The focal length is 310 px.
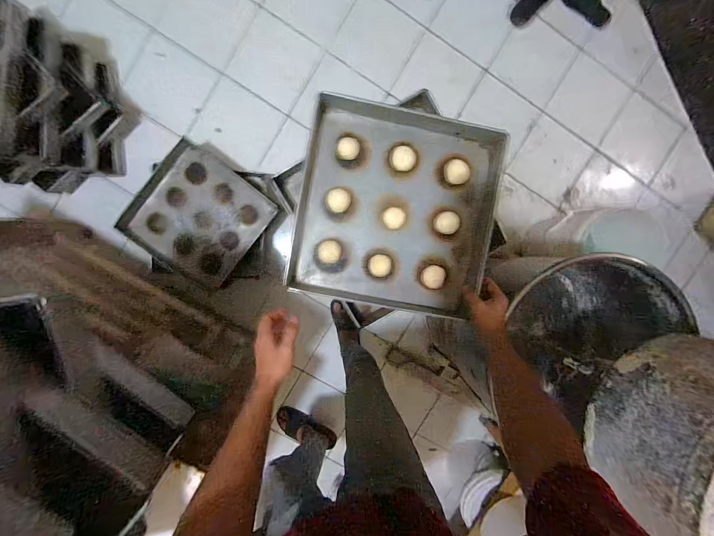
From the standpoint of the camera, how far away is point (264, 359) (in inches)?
21.13

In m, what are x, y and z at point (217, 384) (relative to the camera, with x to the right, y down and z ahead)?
(-0.485, 0.406, 1.082)

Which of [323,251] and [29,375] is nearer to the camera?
[29,375]

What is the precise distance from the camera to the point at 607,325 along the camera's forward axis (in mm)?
919

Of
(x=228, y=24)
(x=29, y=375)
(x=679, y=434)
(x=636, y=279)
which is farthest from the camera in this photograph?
(x=228, y=24)

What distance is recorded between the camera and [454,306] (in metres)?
0.72

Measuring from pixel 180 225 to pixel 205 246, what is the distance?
12.1 cm

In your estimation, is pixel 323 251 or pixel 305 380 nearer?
pixel 323 251

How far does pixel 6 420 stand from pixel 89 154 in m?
1.15

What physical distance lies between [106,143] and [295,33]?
857mm

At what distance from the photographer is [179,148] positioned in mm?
1149

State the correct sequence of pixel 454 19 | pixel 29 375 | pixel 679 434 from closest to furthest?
pixel 29 375 < pixel 679 434 < pixel 454 19

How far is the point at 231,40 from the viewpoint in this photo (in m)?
1.26

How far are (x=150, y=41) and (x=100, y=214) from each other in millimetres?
721

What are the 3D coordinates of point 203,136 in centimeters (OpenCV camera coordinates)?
(-62.2, -52.9, 126.3)

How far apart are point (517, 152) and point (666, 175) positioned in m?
0.67

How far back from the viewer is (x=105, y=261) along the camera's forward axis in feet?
3.47

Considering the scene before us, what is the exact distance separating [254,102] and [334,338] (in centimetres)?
102.5

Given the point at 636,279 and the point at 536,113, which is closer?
the point at 636,279

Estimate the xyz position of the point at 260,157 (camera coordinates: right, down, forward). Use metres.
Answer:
(-0.399, -0.456, 1.286)

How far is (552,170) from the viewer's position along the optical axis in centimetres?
139.6

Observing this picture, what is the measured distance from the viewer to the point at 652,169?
1427 mm

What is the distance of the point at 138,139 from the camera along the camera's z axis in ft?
4.22
